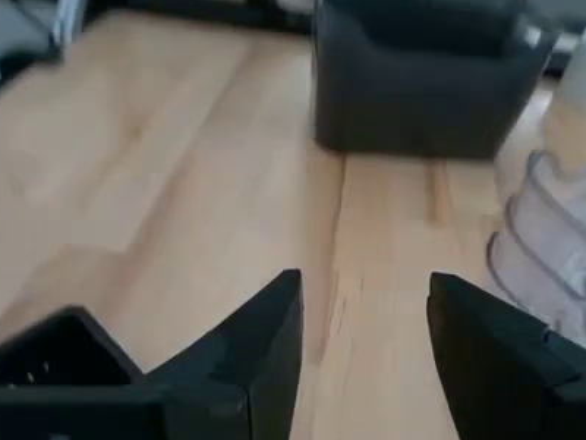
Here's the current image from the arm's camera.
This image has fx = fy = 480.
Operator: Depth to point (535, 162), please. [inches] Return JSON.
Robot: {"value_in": 17.3}
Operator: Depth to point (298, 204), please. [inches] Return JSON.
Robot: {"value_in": 14.6}
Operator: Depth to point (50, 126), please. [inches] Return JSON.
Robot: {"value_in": 16.8}
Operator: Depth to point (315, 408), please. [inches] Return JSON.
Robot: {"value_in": 9.9}
